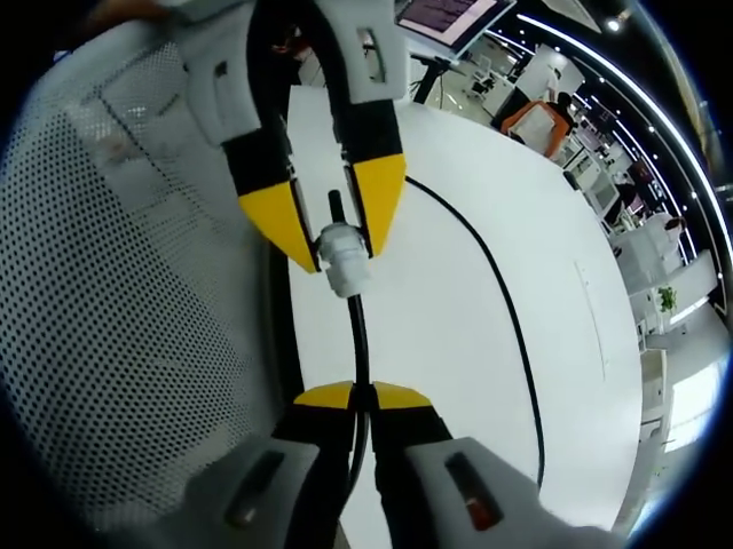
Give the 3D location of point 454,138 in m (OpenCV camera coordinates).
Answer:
(0.175, -0.279, 0.410)

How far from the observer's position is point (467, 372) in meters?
0.215

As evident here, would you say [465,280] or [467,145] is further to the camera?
[467,145]

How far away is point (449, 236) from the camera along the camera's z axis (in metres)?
0.281

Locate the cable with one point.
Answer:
(357, 336)

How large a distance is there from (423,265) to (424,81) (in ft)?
1.989

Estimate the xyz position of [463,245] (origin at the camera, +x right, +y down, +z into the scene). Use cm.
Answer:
(11.9, -3.9, 28.2)

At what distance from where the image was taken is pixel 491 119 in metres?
2.839

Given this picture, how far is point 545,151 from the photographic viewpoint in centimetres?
183.9

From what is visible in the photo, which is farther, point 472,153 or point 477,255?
point 472,153

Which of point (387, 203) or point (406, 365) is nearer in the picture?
point (387, 203)

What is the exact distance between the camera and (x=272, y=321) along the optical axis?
18.7 cm

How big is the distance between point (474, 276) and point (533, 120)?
2.837 meters

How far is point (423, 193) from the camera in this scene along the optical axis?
0.299 m

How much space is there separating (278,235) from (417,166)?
29.8cm

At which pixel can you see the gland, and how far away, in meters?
[344, 260], 0.096 meters

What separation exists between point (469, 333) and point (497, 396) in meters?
0.082

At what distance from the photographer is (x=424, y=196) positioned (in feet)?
0.979

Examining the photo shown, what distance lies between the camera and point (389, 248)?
0.807 feet
